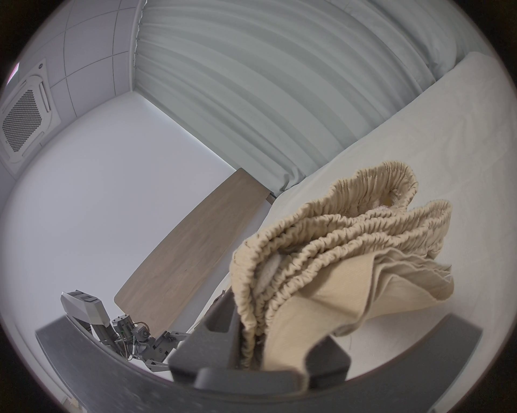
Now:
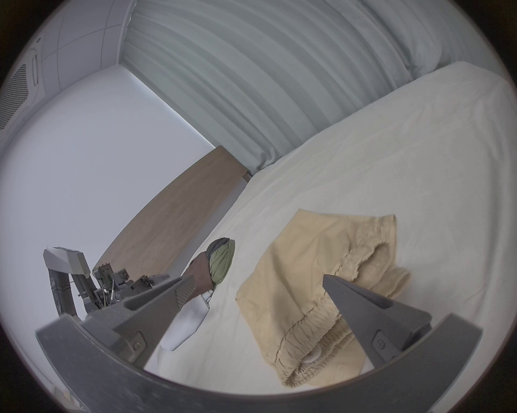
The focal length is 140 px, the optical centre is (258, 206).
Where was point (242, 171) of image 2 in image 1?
[265, 193]
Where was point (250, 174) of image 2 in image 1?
[274, 196]
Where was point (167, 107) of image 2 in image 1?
[184, 132]
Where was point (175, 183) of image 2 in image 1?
[196, 210]
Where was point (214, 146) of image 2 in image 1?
[234, 169]
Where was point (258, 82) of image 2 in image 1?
[274, 100]
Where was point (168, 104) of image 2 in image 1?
[185, 128]
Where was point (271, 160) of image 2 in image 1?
[294, 180]
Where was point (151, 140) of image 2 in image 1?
[171, 167]
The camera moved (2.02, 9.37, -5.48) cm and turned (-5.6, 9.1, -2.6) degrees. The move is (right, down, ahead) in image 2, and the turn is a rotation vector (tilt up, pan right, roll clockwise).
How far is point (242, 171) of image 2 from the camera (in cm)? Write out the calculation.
In image 1: (265, 193)
Lens distortion: small
Corrected for the turn = (265, 193) rotated by (5.6, -9.1, 2.6) degrees = (244, 179)
Disparity in y = 179 − 171 = 8 px, too small to triangulate
Depth ≈ 137.0 cm
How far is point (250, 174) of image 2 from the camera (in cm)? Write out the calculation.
In image 1: (274, 196)
Lens distortion: small
Corrected for the turn = (274, 196) rotated by (5.6, -9.1, 2.6) degrees = (252, 182)
Disparity in y = 182 − 174 = 8 px, too small to triangulate
Depth ≈ 140.8 cm
